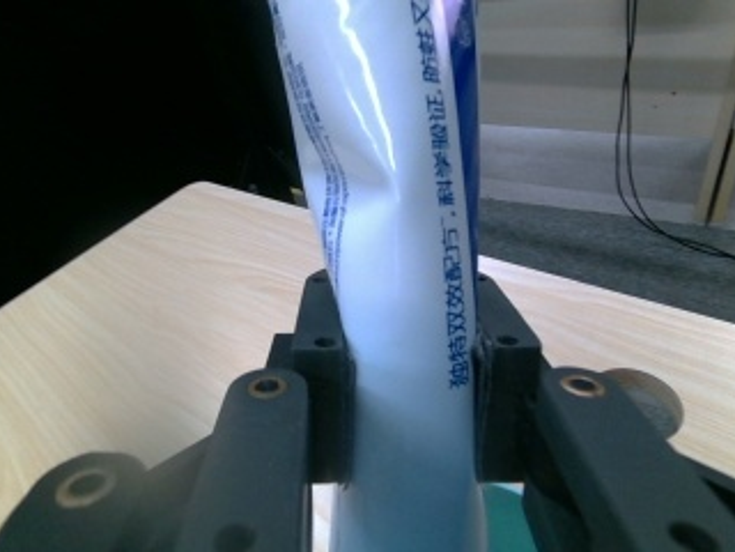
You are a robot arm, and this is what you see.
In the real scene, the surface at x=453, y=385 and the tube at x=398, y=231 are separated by 24mm, point to point.
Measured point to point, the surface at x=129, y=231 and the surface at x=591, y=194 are 1309mm apart.
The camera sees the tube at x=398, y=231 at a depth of 70mm.
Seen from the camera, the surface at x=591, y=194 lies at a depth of 1477mm.
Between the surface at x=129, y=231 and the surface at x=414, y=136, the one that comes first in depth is the surface at x=414, y=136.
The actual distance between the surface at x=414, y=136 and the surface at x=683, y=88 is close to 1366mm.
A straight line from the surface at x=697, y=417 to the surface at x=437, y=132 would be 275mm long.
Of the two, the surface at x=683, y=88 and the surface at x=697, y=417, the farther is the surface at x=683, y=88.
